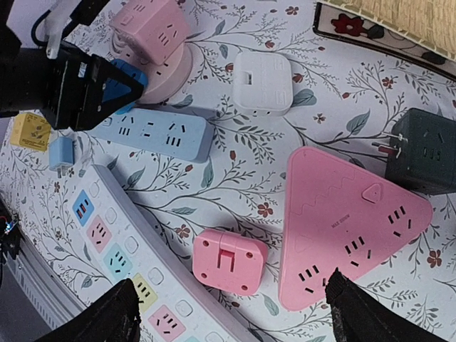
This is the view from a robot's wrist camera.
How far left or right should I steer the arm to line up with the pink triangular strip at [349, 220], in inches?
right by 3.5 in

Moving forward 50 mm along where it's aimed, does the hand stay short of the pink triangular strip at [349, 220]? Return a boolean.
true

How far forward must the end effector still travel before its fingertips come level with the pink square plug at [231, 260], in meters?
~0.085 m

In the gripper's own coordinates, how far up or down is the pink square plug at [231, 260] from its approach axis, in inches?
down by 2.7 in

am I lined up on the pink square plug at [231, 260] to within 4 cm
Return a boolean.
false

